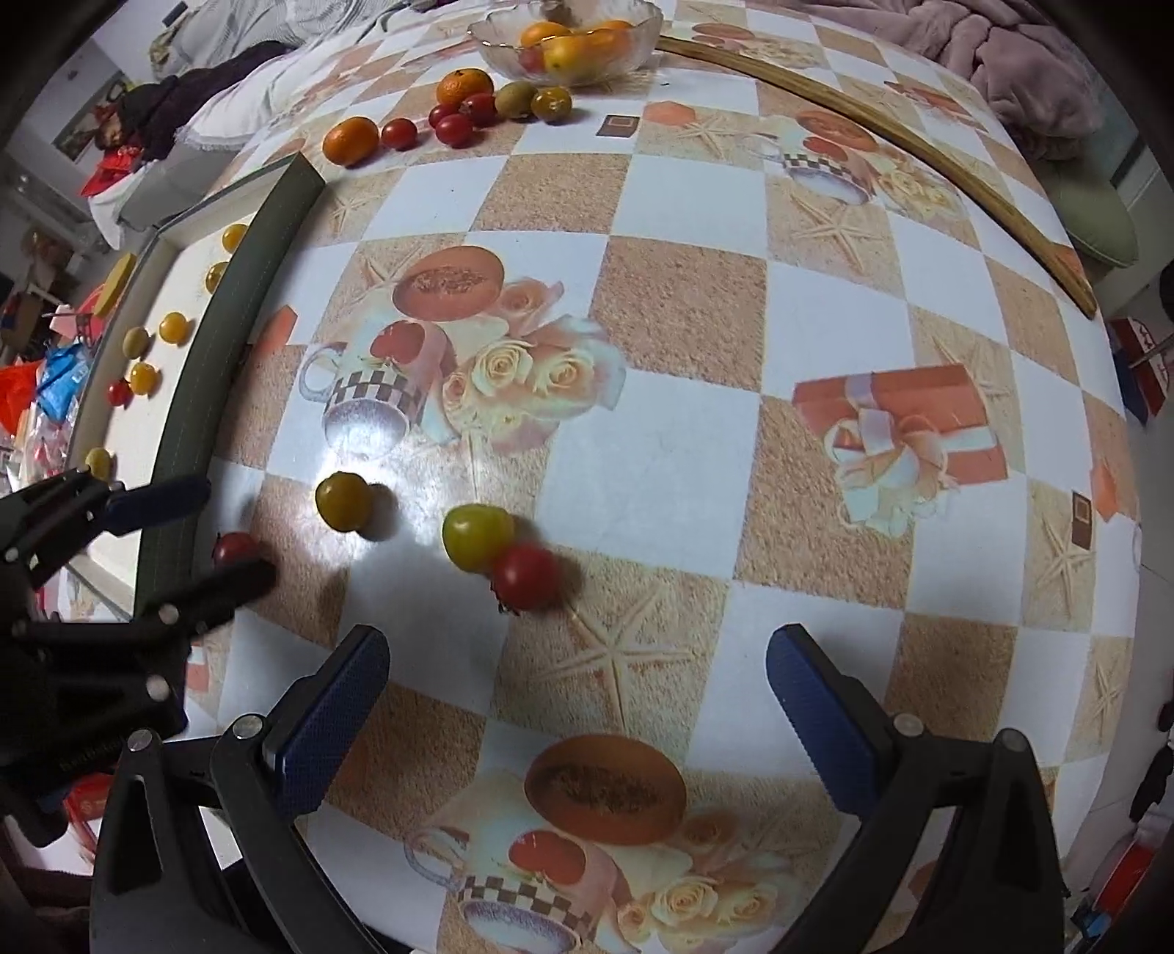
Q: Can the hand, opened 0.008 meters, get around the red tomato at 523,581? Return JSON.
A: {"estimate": false}
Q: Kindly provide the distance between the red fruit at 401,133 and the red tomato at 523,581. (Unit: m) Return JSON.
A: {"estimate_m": 0.274}
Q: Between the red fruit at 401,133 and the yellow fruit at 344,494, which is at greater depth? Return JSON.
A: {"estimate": "red fruit"}
